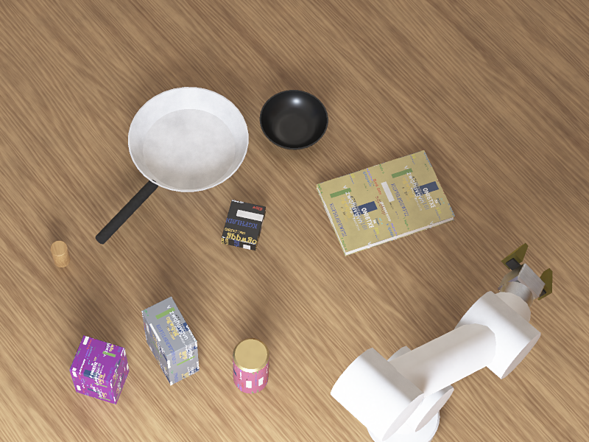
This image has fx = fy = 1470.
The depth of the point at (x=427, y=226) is 2.89 m.
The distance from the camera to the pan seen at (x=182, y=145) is 2.96 m.
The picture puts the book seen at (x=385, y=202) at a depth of 2.90 m.
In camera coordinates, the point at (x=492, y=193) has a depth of 2.94 m.
